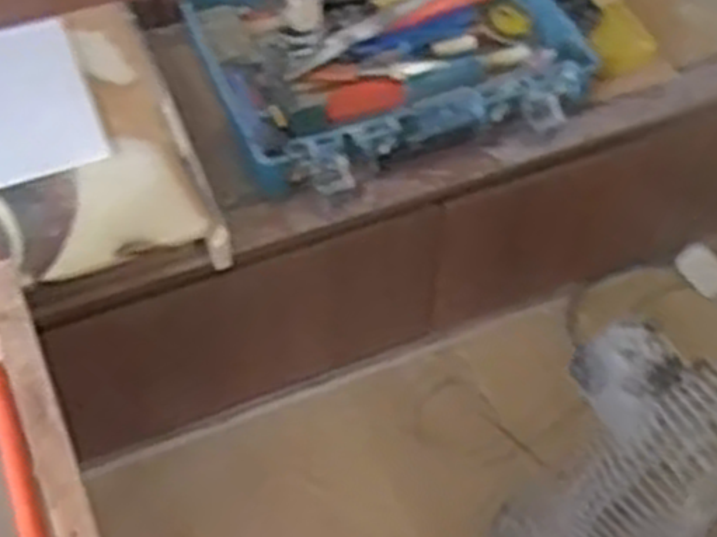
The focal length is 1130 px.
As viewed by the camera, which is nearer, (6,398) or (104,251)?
(6,398)

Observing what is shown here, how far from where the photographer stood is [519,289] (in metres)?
1.717

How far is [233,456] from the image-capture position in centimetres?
155.6

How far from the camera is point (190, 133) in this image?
4.599 feet

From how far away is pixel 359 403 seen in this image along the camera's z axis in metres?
1.625

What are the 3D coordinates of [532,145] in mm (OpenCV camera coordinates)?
(226, -161, 1447)

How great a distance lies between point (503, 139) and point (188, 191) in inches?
16.15

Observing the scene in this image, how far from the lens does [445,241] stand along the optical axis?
1507mm

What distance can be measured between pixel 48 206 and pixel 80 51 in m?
0.252

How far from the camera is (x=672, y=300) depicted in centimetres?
176.3

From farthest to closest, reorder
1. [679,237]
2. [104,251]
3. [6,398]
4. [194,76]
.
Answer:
[679,237] > [194,76] > [104,251] > [6,398]

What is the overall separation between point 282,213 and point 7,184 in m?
0.318

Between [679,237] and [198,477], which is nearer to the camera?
[198,477]

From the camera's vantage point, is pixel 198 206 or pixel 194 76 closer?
pixel 198 206

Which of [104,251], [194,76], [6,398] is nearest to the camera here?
[6,398]

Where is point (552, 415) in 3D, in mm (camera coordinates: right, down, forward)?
(281, 211, 1653)

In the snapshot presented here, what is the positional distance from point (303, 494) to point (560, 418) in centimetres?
38.6

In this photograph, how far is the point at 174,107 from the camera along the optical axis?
1406mm

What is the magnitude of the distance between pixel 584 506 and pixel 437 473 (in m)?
0.500

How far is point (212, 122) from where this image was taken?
1.405 metres

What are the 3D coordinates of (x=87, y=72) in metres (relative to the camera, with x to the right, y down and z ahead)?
(-0.339, -0.247, 1.408)

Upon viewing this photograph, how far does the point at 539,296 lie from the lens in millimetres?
1761

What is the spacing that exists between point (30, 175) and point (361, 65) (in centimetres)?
43.2
